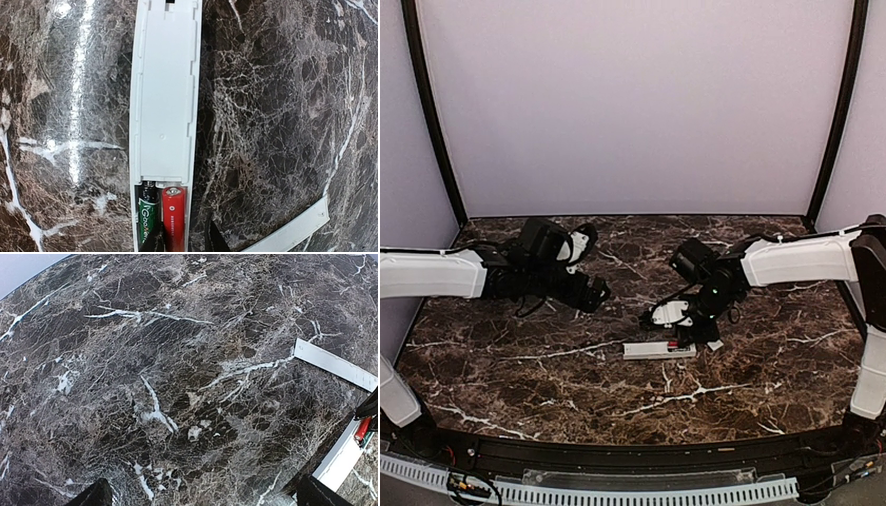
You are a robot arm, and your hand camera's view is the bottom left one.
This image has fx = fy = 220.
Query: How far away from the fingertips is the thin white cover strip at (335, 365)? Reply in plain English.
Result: Something like 24.7 cm.
